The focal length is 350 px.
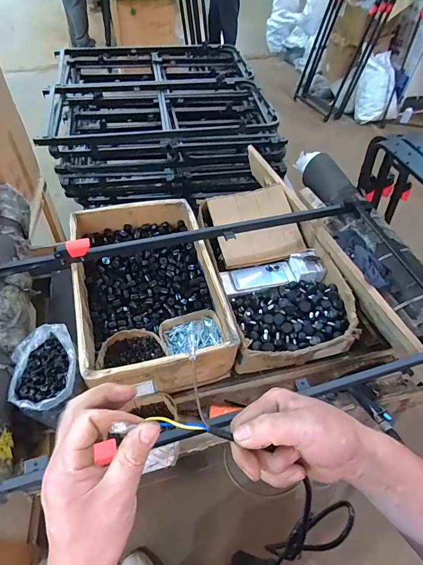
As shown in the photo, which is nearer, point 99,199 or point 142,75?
point 99,199

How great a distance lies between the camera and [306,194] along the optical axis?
121.4 centimetres

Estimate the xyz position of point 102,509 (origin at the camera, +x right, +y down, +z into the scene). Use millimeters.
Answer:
(-86, 178, 275)

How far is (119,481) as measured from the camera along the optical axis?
285mm

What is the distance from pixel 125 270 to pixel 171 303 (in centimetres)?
16.7

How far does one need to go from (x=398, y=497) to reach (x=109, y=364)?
2.206 feet

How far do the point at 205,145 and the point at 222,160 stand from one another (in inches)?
4.22

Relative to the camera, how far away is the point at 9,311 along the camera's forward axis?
784 millimetres

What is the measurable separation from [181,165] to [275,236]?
2.447 ft

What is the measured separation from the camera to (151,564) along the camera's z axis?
3.859 feet

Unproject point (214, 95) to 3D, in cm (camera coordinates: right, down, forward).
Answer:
(1.9, -106.8, 200.6)

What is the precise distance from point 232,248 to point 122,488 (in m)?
0.818

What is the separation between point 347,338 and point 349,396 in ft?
0.629

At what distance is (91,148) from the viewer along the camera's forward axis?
1.552m

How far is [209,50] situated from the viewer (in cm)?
221.6

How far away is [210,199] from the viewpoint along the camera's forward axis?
1.128m

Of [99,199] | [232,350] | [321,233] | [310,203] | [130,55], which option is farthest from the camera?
[130,55]

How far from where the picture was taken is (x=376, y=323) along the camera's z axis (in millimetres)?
946

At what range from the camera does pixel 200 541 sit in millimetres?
1205

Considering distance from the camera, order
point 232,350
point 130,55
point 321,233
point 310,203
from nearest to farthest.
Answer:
point 232,350 → point 321,233 → point 310,203 → point 130,55

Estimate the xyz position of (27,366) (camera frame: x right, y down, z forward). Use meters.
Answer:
(-0.379, 0.173, 0.723)

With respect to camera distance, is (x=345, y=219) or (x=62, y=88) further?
(x=62, y=88)

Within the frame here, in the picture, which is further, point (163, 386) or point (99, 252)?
point (99, 252)
